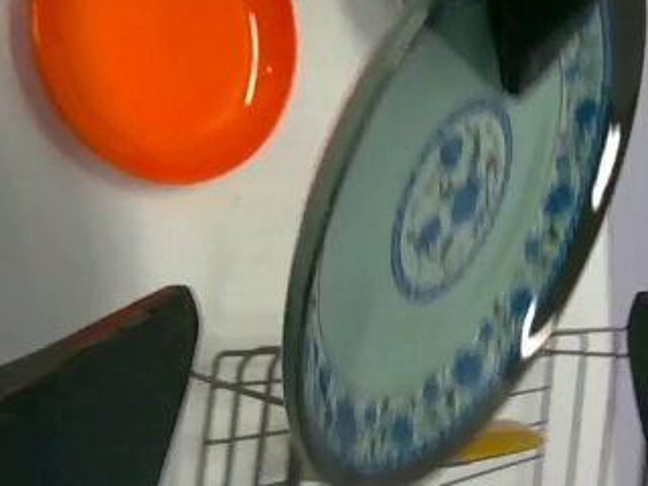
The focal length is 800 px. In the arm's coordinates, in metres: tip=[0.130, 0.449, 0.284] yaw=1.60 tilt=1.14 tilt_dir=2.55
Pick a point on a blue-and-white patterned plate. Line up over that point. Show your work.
Blue-and-white patterned plate: pixel (458, 195)
Where the gripper would land: (323, 295)
Offset right in the image ≈ 0.056 m
Offset up in the image ≈ 0.019 m
Image right, in the arm's axes = (cos(yaw), sin(yaw)) = (cos(1.60), sin(1.60)) = (-0.029, 1.000)
Image up, in the arm's axes = (-sin(yaw), cos(yaw)) = (-1.000, -0.029)
Move = offset right * image right + offset up * image up = 0.056 * (-0.029, 1.000) + 0.019 * (-1.000, -0.029) = (-0.021, 0.055) m
Target = tip + move = (0.130, 0.449) + (-0.021, 0.055) = (0.109, 0.504) m
Distance to move = sqrt((-0.021)^2 + 0.055^2) = 0.059 m
Lined up to begin with (within 0.02 m)? 0.059 >= 0.02, so no
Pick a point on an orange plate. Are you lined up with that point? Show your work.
Orange plate: pixel (163, 17)
Where the gripper would land: (323, 295)
Offset right in the image ≈ 0.111 m (as if seen from straight overhead; perspective puts the point's pixel left of the landing spot)
Offset up in the image ≈ 0.104 m
Image right, in the arm's axes = (cos(yaw), sin(yaw)) = (cos(1.60), sin(1.60)) = (-0.029, 1.000)
Image up, in the arm's axes = (-sin(yaw), cos(yaw)) = (-1.000, -0.029)
Move = offset right * image right + offset up * image up = 0.111 * (-0.029, 1.000) + 0.104 * (-1.000, -0.029) = (-0.107, 0.108) m
Target = tip + move = (0.130, 0.449) + (-0.107, 0.108) = (0.023, 0.557) m
Distance to move = sqrt((-0.107)^2 + 0.108^2) = 0.152 m
Lined up (within 0.02 m)? 0.152 >= 0.02, so no
